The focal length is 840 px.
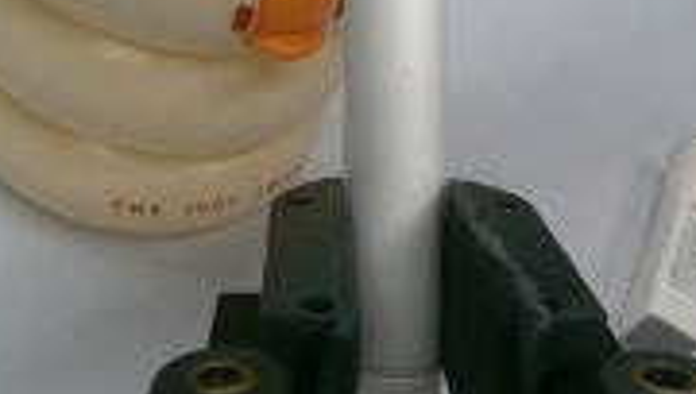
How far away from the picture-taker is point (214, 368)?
7.2 cm

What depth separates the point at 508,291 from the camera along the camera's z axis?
0.08 m

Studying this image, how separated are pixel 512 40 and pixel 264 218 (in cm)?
14.3

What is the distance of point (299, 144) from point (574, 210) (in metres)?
0.11

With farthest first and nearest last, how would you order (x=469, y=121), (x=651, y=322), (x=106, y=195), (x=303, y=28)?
(x=469, y=121) → (x=651, y=322) → (x=106, y=195) → (x=303, y=28)

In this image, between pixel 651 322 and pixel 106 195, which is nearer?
pixel 106 195

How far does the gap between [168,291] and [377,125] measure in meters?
0.13

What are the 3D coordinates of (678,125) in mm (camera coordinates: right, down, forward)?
(129, -28, 332)

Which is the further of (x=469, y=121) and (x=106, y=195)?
(x=469, y=121)

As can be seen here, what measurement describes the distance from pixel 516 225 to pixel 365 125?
0.02 metres

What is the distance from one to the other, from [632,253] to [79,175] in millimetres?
180

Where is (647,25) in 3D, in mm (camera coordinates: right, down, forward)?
(130, -74, 371)

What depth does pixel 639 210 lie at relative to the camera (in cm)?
29.4

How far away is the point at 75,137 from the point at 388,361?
11.8cm

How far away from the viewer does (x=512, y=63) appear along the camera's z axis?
12.56 inches

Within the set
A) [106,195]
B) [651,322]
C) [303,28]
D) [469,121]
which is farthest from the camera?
[469,121]

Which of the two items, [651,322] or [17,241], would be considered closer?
[17,241]

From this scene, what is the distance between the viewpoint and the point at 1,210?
21.0 centimetres

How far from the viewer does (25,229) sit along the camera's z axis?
0.687 feet

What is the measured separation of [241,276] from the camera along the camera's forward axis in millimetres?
222

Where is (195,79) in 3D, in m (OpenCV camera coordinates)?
(-0.031, -0.024, 0.172)

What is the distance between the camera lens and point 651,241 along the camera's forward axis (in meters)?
0.27

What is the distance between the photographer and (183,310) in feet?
0.69
